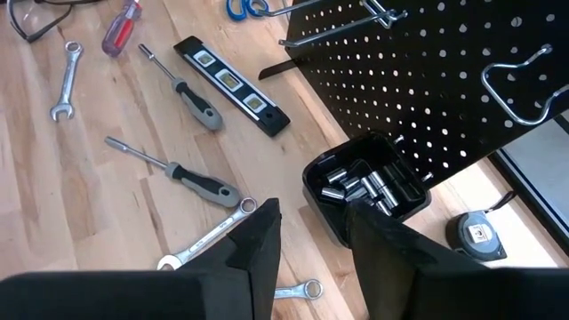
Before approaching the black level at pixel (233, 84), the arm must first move 9.8 cm to the left and 1.0 cm up.
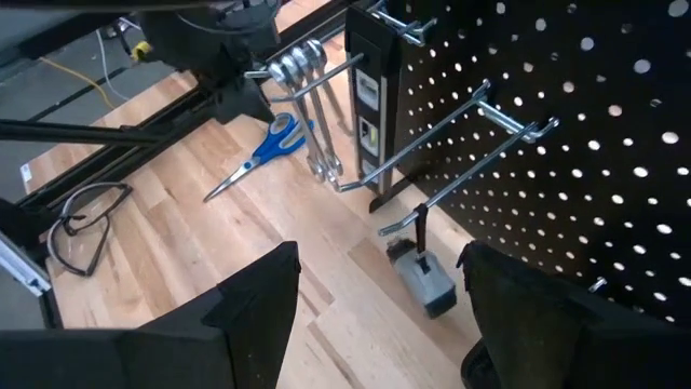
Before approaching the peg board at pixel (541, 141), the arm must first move 11.2 cm to the right and 0.9 cm up.
